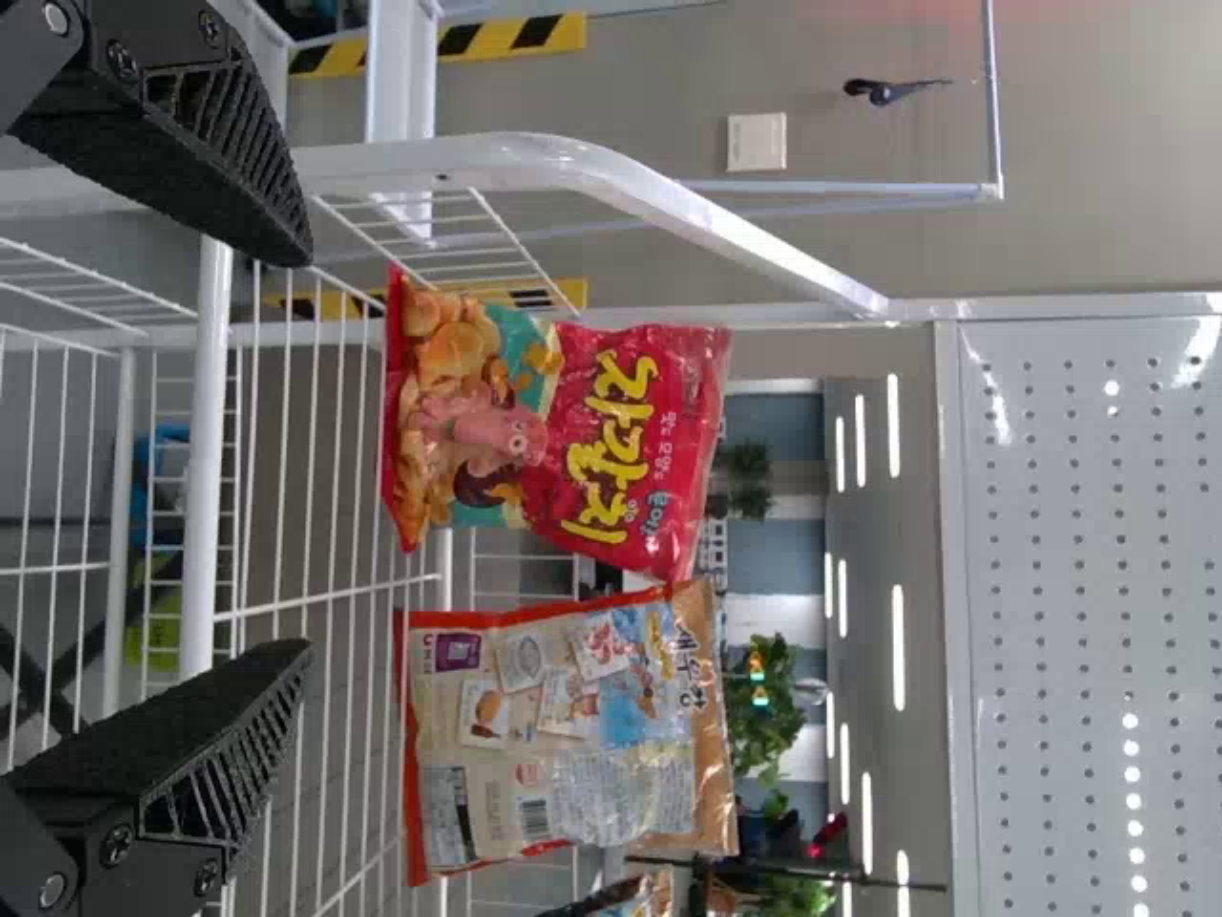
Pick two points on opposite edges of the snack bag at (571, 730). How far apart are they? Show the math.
Real size ≈ 19.7 cm
Edges: (409, 746), (723, 717)
Size in pixels = sqrt((723 - 409)^2 + (746 - 717)^2) = 315 px
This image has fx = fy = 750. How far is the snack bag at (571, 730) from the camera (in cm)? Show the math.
Depth = focal length * real size / size in pixels = 750 * 19.7 / 315 = 46.9 cm
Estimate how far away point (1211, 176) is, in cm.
140.1
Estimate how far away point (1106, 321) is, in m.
0.478
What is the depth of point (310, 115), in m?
1.756
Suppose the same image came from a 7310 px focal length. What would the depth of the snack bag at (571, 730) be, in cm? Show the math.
Depth = focal length * real size / size in pixels = 7310 * 19.7 / 315 = 457.2 cm
